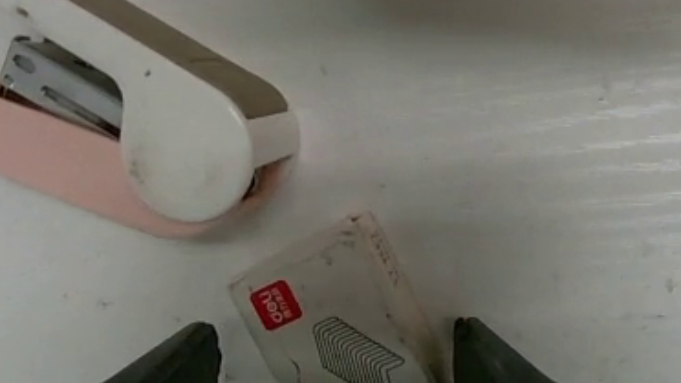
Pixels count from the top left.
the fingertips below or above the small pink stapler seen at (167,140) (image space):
below
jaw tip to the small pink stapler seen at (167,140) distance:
5.1 cm
